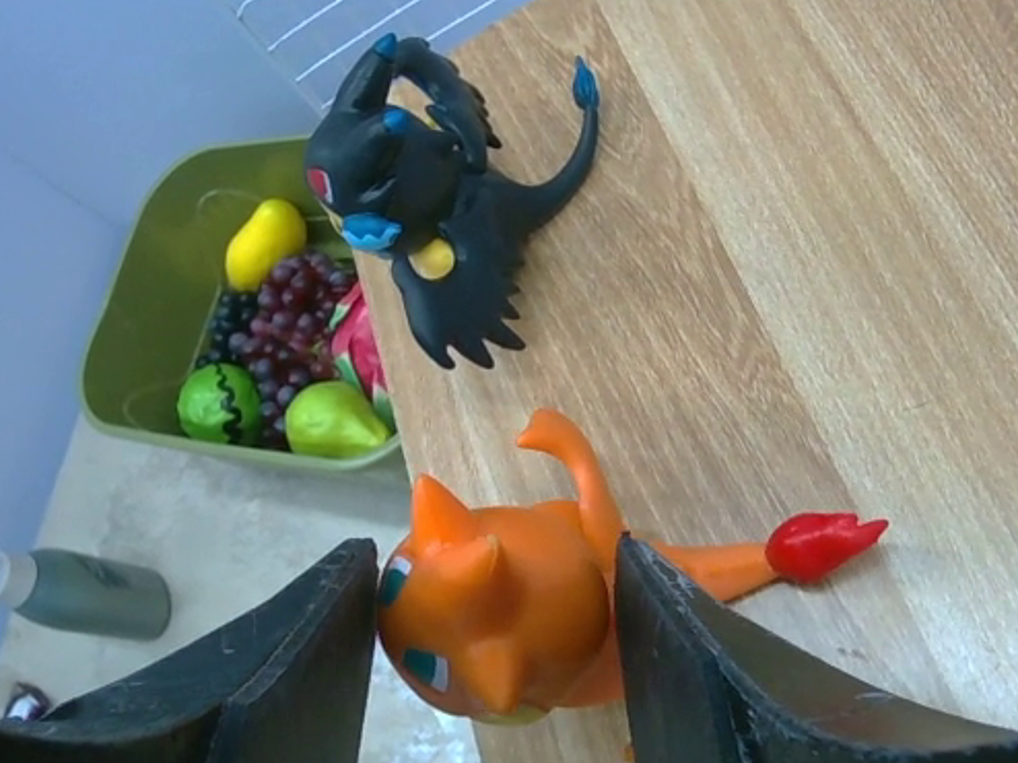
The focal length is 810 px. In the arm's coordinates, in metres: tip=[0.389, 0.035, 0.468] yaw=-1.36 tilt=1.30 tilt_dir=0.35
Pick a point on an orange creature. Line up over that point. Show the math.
Orange creature: at (495, 594)
Where the gripper would land: (493, 545)
Offset right in the picture ≈ 0.007 m
Offset up in the picture ≈ -0.012 m
Picture right, in the arm's axes = (cos(yaw), sin(yaw)) = (cos(-1.36), sin(-1.36)) = (0.209, -0.978)
Picture up, in the arm's axes = (-sin(yaw), cos(yaw)) = (0.978, 0.209)
Move = offset right × picture right + offset up × picture up = 0.007 × (0.209, -0.978) + (-0.012) × (0.978, 0.209) = (-0.010, -0.009) m
Target = tip + move = (0.389, 0.035) + (-0.010, -0.009) = (0.379, 0.026) m
Distance to move = √((-0.010)² + (-0.009)²) = 0.013 m
Lined up before the move (within 0.02 m)? 0.013 < 0.02, so yes
